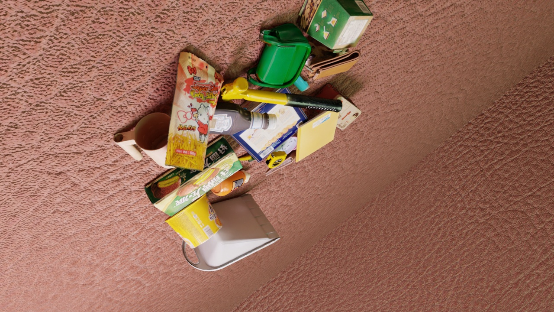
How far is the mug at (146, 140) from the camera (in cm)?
81.9
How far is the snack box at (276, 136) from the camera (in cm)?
101.6
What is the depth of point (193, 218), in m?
1.074
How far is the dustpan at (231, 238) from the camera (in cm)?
128.6
